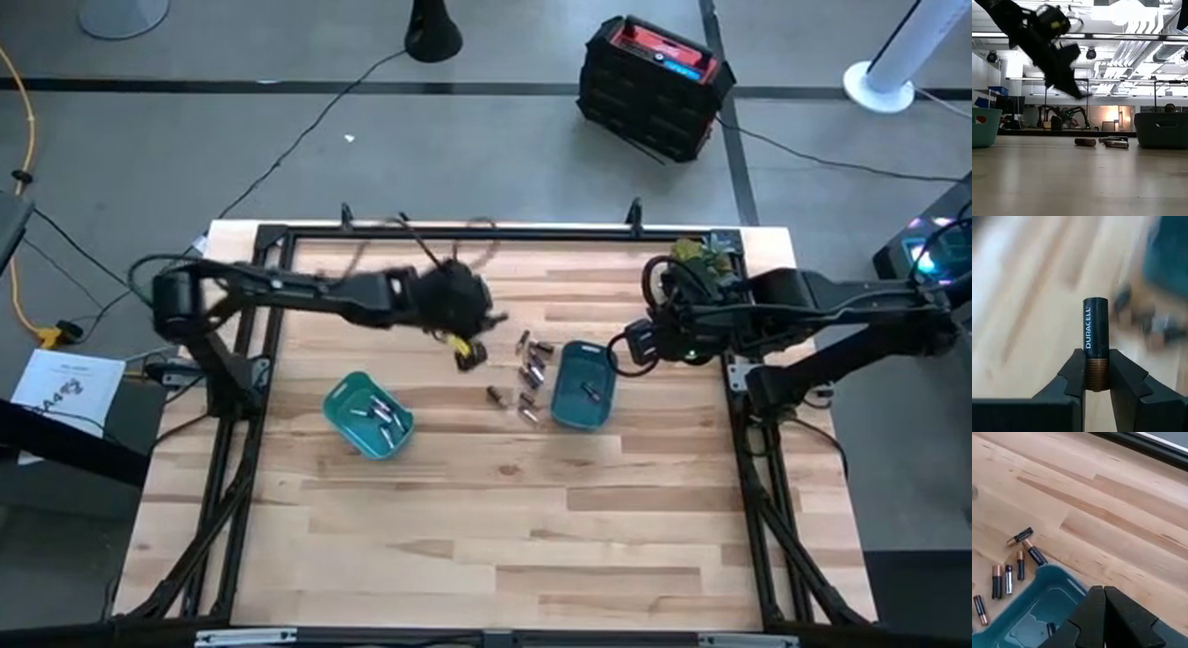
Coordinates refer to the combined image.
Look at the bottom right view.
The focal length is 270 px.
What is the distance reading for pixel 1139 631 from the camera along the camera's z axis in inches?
2.62

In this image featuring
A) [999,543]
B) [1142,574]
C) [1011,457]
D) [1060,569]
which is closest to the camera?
[1060,569]

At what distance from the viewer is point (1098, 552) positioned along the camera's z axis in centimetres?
39.9

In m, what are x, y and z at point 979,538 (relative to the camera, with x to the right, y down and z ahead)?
(-0.157, -0.003, 0.420)

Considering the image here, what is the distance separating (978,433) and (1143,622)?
0.521 meters

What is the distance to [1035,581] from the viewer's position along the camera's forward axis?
33.9cm

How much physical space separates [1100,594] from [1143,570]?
0.998ft

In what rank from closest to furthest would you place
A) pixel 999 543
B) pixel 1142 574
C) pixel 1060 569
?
1. pixel 1060 569
2. pixel 1142 574
3. pixel 999 543

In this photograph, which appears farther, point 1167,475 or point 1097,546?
point 1167,475

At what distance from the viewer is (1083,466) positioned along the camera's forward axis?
1.503ft

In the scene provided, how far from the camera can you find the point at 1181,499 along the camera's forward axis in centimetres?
42.4

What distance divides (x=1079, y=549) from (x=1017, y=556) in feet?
0.305

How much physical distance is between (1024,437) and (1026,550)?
217 mm

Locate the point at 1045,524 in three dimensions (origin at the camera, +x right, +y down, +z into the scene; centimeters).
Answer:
(-5.4, -2.3, 42.2)

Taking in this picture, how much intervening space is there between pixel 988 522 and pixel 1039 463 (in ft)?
0.434

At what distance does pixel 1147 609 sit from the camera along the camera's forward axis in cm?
36.5

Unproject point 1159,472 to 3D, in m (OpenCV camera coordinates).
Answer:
(0.130, -0.110, 0.444)

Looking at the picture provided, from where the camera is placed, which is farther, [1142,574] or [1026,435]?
[1026,435]

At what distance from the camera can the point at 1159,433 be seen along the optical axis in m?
1.547

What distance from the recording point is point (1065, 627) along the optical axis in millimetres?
68

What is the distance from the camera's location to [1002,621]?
338mm

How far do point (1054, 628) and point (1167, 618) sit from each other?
0.507 feet

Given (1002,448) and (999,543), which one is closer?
(999,543)
